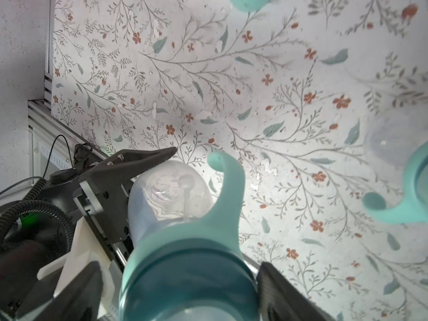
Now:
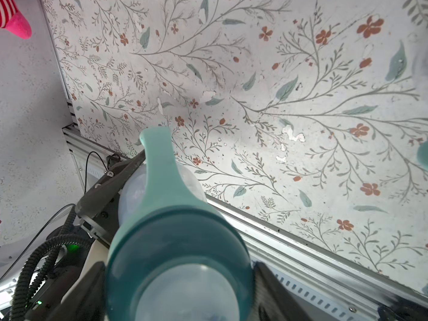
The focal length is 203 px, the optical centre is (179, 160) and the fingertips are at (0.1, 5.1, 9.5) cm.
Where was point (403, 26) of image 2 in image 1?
[362, 109]
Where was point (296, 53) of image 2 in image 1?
[287, 103]
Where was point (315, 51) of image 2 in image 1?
[301, 106]
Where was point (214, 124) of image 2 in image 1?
[203, 141]
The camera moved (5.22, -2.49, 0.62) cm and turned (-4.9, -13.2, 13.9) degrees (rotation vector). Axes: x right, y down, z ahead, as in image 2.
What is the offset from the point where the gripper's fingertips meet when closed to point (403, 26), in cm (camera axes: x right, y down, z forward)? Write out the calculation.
Same point in image 1: (362, 109)
Lens distortion: small
With the camera's turn undone = (362, 109) rotated by (4.9, 13.2, -13.9) degrees = (453, 7)
Shift in x = 453 - 403 = 50 px
Pixels from centre = 453 - 179 = 274 px
Depth = (focal length * move right - pixels from centre * move ahead) / shift = (203 * 5.22 - 274 * 0.62) / 50 = (1059.66 - 169.88) / 50 = 889.78 / 50 = 17.8 cm
Right of the camera ~ 19.8 cm
Down from the camera ~ -10.9 cm
From the fingertips = (right, down, depth) - fingertips = (19.8, -10.9, 17.8) - (0.1, 5.1, 9.5) = (19.7, -16.0, 8.3) cm
Between the fingers? no
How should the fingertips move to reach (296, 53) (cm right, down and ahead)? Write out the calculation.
Same point in image 1: (287, 103)
Lens distortion: small
With the camera's turn undone = (287, 103) rotated by (4.9, 13.2, -13.9) degrees = (338, 36)
Shift in x = 338 - 296 = 42 px
Pixels from centre = 338 - 179 = 159 px
Depth = (focal length * move right - pixels from centre * move ahead) / shift = (203 * 5.22 - 159 * 0.62) / 42 = (1059.66 - 98.58) / 42 = 961.08 / 42 = 22.9 cm
Right of the camera ~ 13.2 cm
Down from the camera ~ -11.2 cm
From the fingertips = (right, down, depth) - fingertips = (13.2, -11.2, 22.9) - (0.1, 5.1, 9.5) = (13.1, -16.3, 13.4) cm
Between the fingers? no
